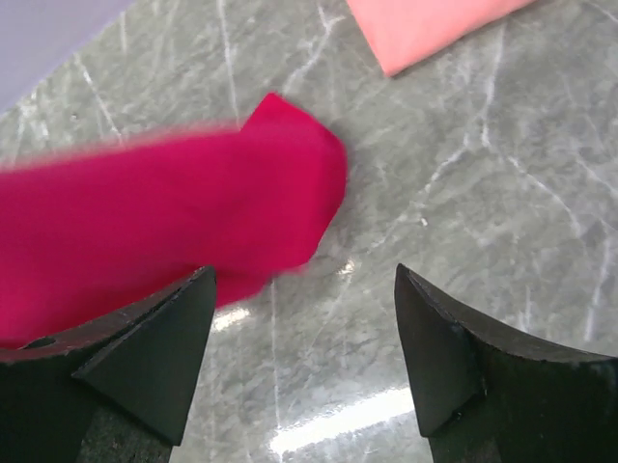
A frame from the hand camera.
Point (x=484, y=196) lies at roughly thirty-three centimetres from the camera.
From where the picture was taken, point (x=329, y=373) is about thirty-six centimetres away.
The estimated depth of point (x=142, y=355) from the camera is nine centimetres.
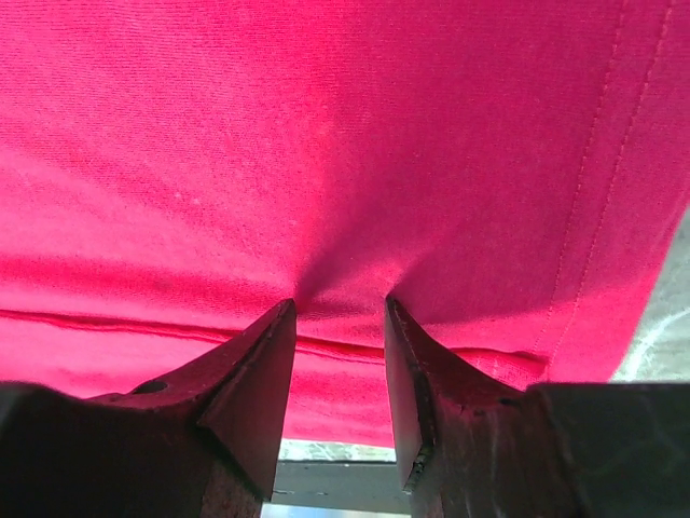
Point (x=248, y=408) lies at roughly nine centimetres from the camera.
From where the picture was taken, point (x=13, y=161) is about thirteen centimetres away.
The estimated depth of point (x=25, y=100) from the camera is eleven centimetres.
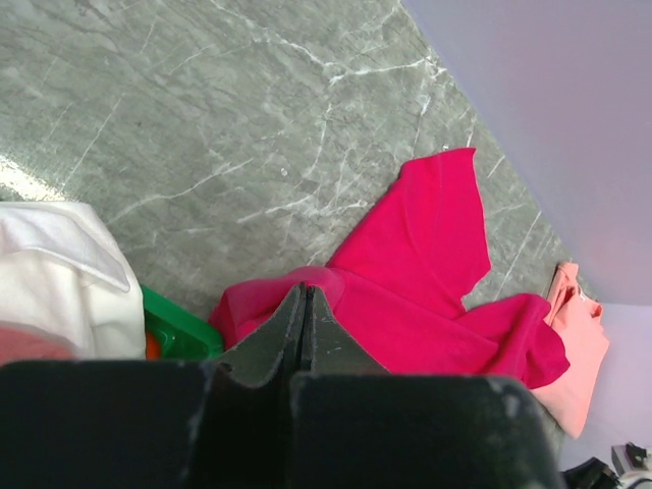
Point (x=404, y=193) lies at roughly forty-six centimetres from the camera.
From where the picture was taken, point (x=288, y=208) is about thirty-seven centimetres away.
The estimated depth of point (x=256, y=150) from the camera is thirty-five centimetres.
